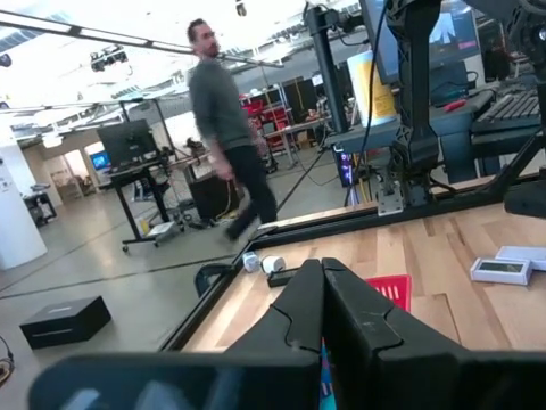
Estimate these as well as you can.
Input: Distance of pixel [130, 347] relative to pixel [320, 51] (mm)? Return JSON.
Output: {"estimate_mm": 2057}
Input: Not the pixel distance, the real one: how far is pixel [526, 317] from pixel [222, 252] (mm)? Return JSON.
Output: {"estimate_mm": 3155}
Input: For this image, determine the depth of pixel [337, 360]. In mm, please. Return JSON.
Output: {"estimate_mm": 82}
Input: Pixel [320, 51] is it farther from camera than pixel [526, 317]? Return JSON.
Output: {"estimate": true}
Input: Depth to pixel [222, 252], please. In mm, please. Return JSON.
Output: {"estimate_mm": 3421}
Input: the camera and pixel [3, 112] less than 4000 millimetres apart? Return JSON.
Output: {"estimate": false}
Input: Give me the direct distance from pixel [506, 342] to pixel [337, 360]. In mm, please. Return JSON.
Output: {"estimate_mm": 351}
